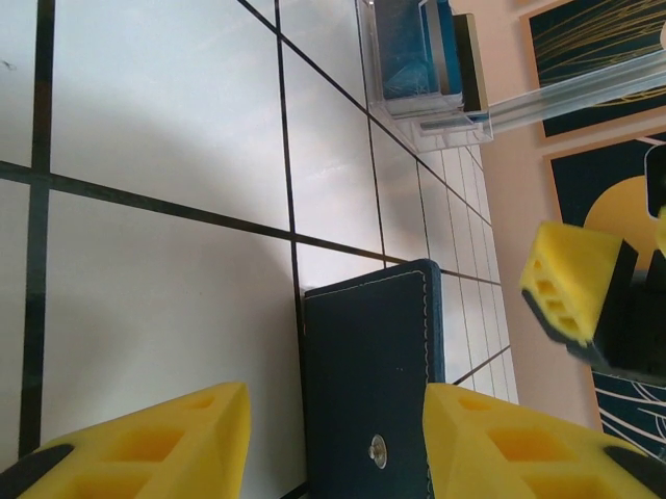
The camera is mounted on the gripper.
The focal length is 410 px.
[INFO] hand-frame displacement to the credit cards at pixel (x=458, y=57) (cm; use signs: + is right and up and forward): [9, 7, 27]
[INFO] camera-to-snap stud at pixel (x=378, y=451) distance (cm): 12
[INFO] TCP vertical move in camera frame for the snap stud at pixel (x=378, y=451): down
[INFO] the snap stud at pixel (x=378, y=451) left/right of gripper: right
